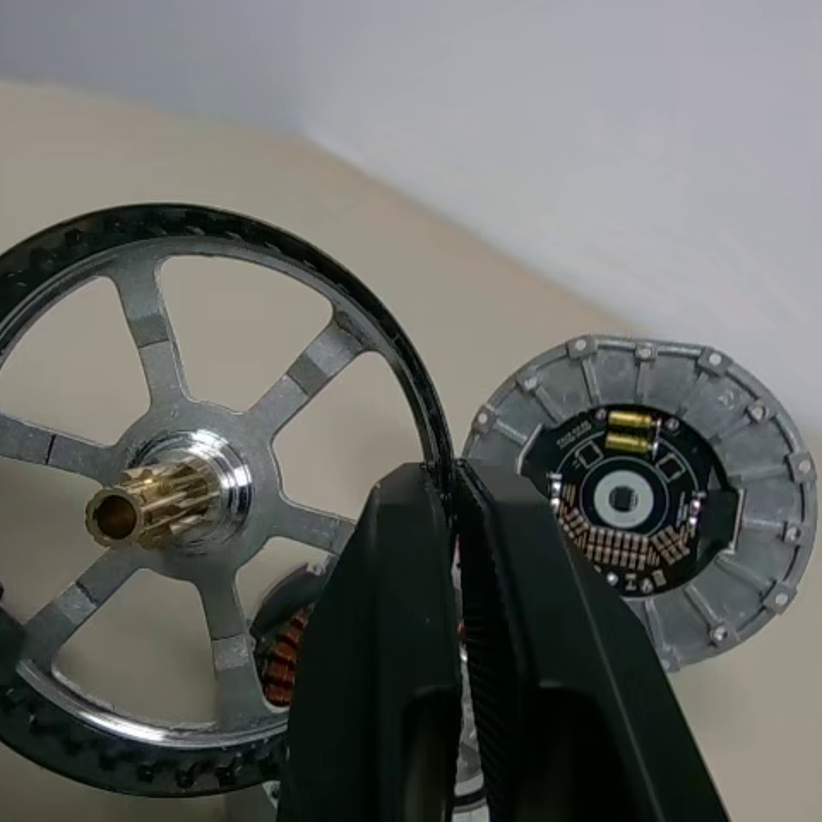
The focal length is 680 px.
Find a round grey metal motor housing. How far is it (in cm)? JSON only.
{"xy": [670, 386], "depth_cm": 18.0}
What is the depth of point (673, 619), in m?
0.180
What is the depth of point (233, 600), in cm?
10.3
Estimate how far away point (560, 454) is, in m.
0.193
